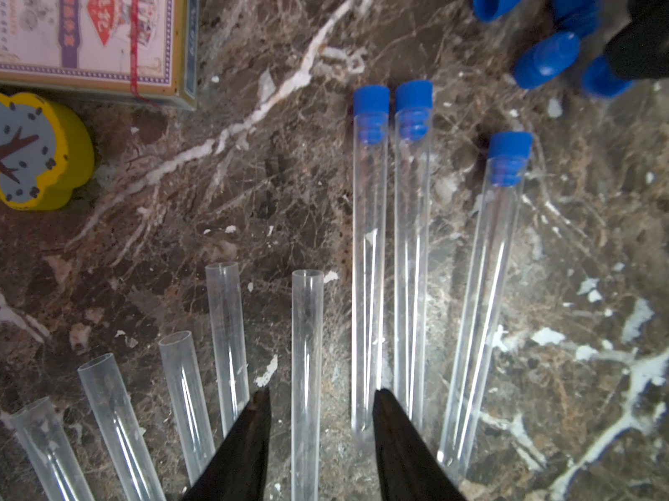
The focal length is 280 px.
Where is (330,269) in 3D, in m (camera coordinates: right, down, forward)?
(-0.003, 0.008, 0.142)

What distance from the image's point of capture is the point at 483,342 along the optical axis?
0.483 feet

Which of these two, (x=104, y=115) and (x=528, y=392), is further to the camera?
(x=528, y=392)

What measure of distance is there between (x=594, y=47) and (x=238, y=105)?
163 millimetres

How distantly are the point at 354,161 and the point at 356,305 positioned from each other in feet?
0.22

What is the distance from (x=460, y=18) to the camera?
0.420 ft

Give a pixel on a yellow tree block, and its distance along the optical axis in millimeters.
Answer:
[24,151], 117 millimeters

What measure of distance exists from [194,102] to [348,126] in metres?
0.07

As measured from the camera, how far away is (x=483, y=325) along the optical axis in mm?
146

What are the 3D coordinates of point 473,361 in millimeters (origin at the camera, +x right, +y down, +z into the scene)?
(70, 53, 148)

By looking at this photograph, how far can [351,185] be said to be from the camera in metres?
0.14

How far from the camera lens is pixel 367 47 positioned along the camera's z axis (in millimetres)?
129

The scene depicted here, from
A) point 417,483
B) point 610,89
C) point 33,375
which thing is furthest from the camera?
point 33,375

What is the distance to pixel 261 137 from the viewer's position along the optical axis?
0.13 metres

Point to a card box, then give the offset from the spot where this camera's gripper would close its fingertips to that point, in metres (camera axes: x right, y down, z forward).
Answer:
[83, 44], offset (-0.098, -0.128, 0.012)

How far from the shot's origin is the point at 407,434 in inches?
2.96

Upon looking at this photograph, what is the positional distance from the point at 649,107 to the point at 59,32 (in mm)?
259

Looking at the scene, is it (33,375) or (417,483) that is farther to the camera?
(33,375)

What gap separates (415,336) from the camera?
14.7 centimetres
